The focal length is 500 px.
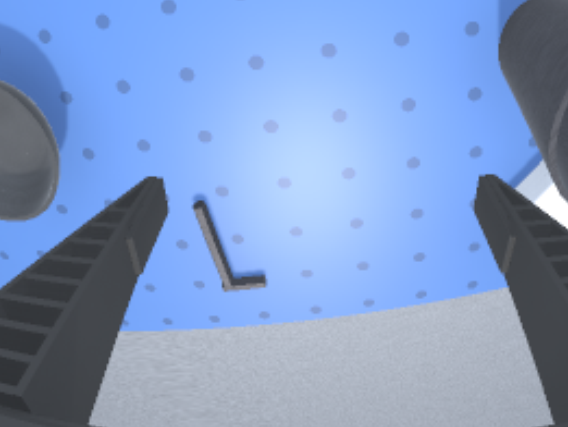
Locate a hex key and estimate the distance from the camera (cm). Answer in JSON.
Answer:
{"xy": [220, 255], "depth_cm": 31.7}

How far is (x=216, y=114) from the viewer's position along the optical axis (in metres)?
0.26

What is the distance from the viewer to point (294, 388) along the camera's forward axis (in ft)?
6.63

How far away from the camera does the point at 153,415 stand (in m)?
2.25

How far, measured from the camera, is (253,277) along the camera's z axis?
0.33 meters

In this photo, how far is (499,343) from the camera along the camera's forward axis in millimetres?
1834

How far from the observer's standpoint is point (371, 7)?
22.4 centimetres

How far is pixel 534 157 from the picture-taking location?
273 millimetres
